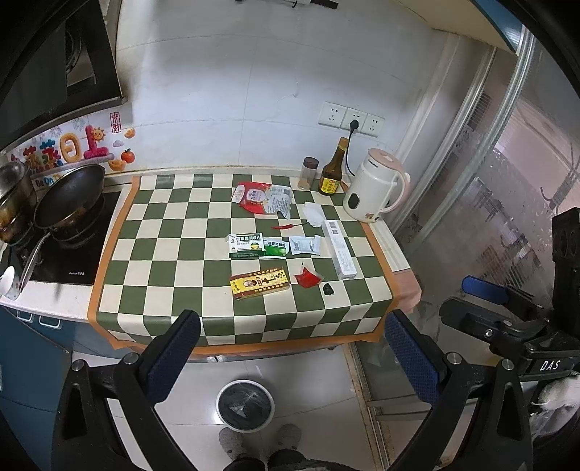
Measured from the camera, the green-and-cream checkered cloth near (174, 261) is 545 mm away.
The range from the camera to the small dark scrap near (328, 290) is 591 mm.
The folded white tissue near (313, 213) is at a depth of 775 mm.
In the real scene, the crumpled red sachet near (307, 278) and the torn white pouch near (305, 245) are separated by 140 mm, point to point.
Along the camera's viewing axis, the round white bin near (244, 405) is 914 mm out.
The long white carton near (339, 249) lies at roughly 655 mm from the camera.
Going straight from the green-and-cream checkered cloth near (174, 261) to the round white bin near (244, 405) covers 875 mm.
